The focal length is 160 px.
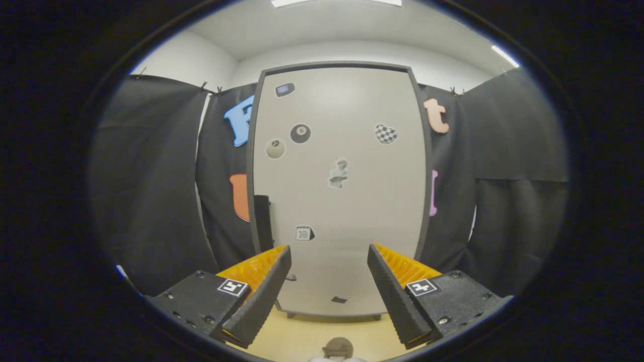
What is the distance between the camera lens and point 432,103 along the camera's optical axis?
75.5 centimetres

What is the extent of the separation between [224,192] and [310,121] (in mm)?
796

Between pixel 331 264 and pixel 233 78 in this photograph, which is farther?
pixel 233 78

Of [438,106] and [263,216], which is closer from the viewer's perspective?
[263,216]

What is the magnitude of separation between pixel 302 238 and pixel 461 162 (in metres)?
1.006

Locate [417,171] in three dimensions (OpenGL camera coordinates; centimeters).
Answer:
(18.6, 2.8, -29.5)

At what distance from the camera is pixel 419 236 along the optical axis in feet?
0.993

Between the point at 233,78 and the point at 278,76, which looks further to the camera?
the point at 233,78

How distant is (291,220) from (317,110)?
0.277 m

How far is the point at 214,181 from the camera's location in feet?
2.670

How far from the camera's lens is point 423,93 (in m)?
0.764

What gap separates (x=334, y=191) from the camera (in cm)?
32.0

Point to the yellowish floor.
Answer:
(302, 337)

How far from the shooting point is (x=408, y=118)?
288 millimetres

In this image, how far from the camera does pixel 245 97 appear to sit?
2.777 feet

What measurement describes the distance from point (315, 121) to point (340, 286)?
0.458 meters

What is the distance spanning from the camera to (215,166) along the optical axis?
32.63 inches

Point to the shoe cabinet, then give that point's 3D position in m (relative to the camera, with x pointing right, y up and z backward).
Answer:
(352, 201), at (0.051, -0.042, -0.317)

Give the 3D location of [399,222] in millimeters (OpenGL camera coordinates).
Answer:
(154, -97, -308)
